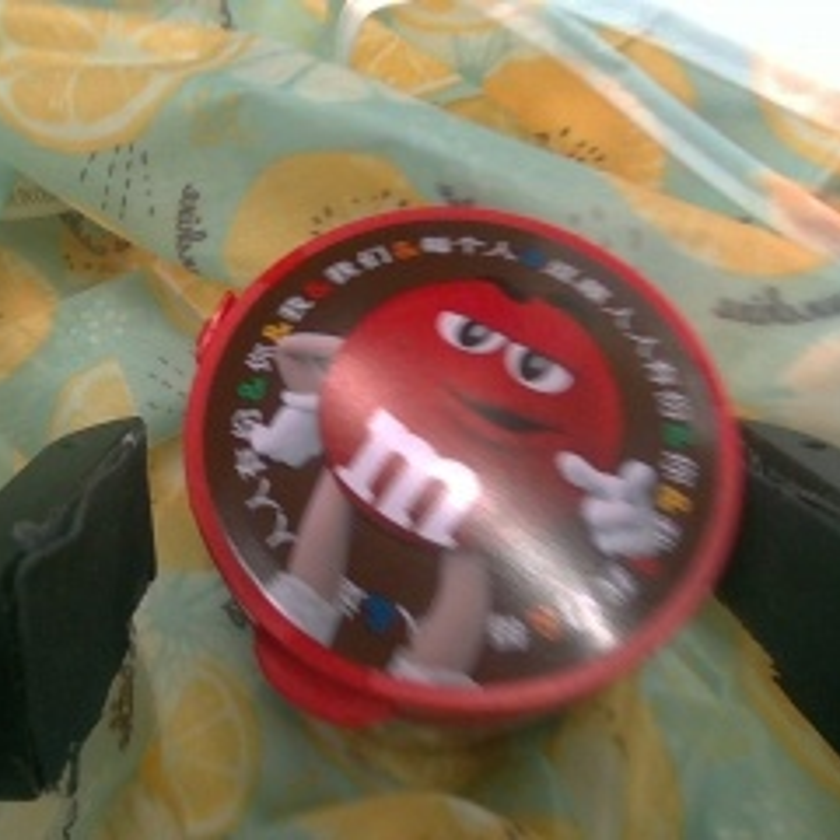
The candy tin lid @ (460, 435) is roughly 6.1 centimetres across.
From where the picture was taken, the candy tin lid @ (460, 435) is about 8.4 centimetres away.
